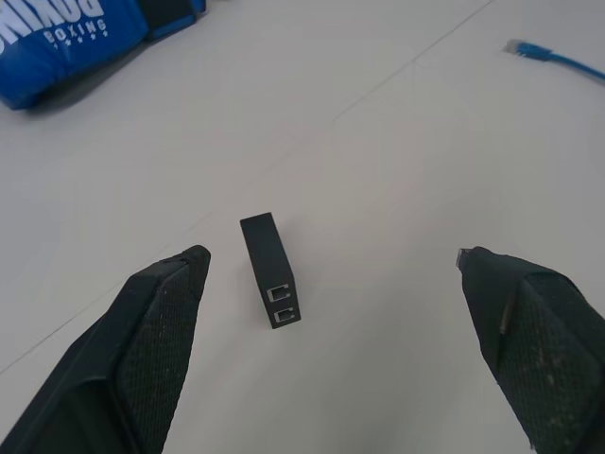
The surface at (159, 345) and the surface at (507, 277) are 7.0 cm apart.
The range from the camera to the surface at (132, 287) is 7.3 cm.
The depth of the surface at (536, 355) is 6.6 cm.
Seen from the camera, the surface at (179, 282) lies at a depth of 7.9 cm.
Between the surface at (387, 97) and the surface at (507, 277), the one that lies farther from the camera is the surface at (387, 97).
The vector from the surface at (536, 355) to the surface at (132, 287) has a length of 7.7 cm.
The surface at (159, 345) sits 6.9 cm from the camera.
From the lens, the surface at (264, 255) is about 18.5 cm away.
